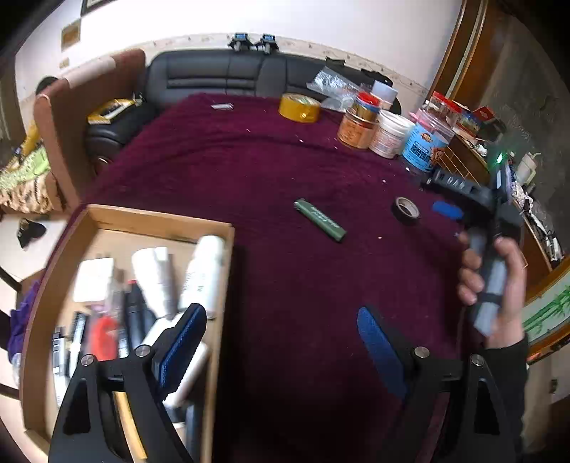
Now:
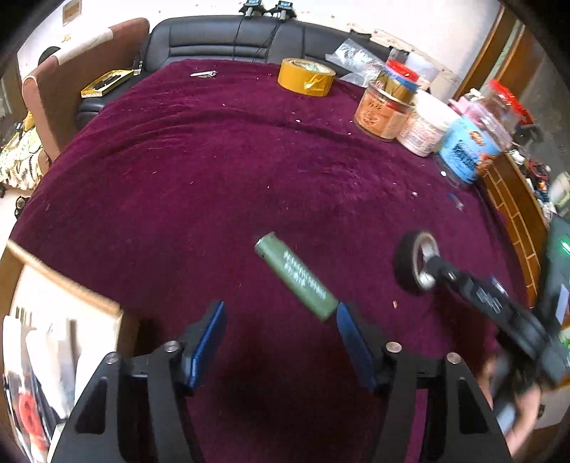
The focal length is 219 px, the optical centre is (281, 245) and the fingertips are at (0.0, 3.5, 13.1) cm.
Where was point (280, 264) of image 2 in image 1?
[309, 212]
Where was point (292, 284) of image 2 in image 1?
[318, 221]
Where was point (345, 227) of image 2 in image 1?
[341, 199]
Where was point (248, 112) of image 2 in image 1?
[267, 135]
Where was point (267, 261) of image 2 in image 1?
[301, 211]
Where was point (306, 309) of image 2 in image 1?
[327, 236]
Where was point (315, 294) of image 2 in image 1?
[332, 225]
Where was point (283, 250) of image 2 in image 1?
[310, 206]
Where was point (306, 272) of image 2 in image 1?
[325, 215]
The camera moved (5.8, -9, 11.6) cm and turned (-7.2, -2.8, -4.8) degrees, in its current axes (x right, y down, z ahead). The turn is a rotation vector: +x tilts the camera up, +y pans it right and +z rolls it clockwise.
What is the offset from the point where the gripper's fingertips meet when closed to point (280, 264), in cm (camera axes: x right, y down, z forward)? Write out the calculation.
Same point in image 1: (309, 212)
Lens distortion: small
Corrected for the turn = (309, 212) rotated by (7.2, 2.8, 4.8) degrees = (325, 186)
Disparity in y = 186 - 264 = -78 px
Pixels from centre = 186 - 245 = -59 px
Depth = (focal length * move down - pixels from centre * move ahead) / disparity = (219 * (-9) - (-59) * 11.6) / (-78) = (-1971 - (-684.4)) / (-78) = -1286.6 / (-78) = 16.5 cm
Right of the camera = (x - centre x) * depth / focal length = (280 - 281) * 16.5 / 219 = -0.1 cm
Down from the camera = (y - centre y) * depth / focal length = (264 - 245) * 16.5 / 219 = 1.4 cm
Offset = (right, down, depth) - fingertips = (-0.1, 1.4, 16.5) - (0.0, 3.5, 13.1) = (-0.1, -2.1, 3.4) cm
Would closing now pinch that exact spot? no
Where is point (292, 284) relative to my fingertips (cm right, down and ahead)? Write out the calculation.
Same point in image 1: (318, 221)
Lens distortion: small
Corrected for the turn = (318, 221) rotated by (7.2, 2.8, 4.8) degrees = (333, 196)
Disparity in y = 196 - 284 = -88 px
Pixels from centre = 196 - 245 = -49 px
Depth = (focal length * move down - pixels from centre * move ahead) / disparity = (219 * (-9) - (-49) * 11.6) / (-88) = (-1971 - (-568.4)) / (-88) = -1402.6 / (-88) = 15.9 cm
Right of the camera = (x - centre x) * depth / focal length = (292 - 281) * 15.9 / 219 = 0.8 cm
Down from the camera = (y - centre y) * depth / focal length = (284 - 245) * 15.9 / 219 = 2.8 cm
Offset = (right, down, depth) - fingertips = (0.8, 2.8, 15.9) - (0.0, 3.5, 13.1) = (0.8, -0.7, 2.8) cm
Would closing now pinch that exact spot? no
